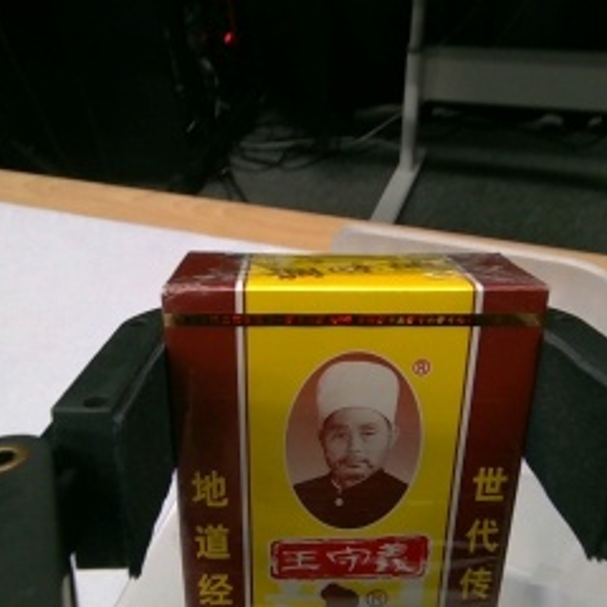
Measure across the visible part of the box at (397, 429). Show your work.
True size ≈ 5.6 cm
Edge pixels: (178, 429), (524, 429)
Size in pixels = 524 − 178 = 346 px
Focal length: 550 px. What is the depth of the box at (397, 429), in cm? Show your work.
Depth = focal length × true size / size in pixels = 550 × 5.6 / 346 = 8.9 cm
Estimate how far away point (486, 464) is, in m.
0.092
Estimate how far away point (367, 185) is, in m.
1.715
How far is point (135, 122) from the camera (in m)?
1.596
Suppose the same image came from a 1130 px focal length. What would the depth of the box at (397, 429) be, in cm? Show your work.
Depth = focal length × true size / size in pixels = 1130 × 5.6 / 346 = 18.3 cm
